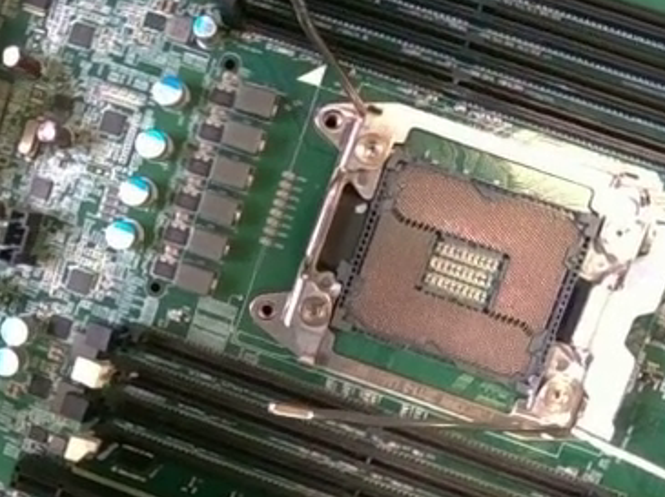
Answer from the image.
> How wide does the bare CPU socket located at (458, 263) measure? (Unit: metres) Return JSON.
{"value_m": 0.058}
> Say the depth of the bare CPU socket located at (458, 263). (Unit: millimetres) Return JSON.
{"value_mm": 199}
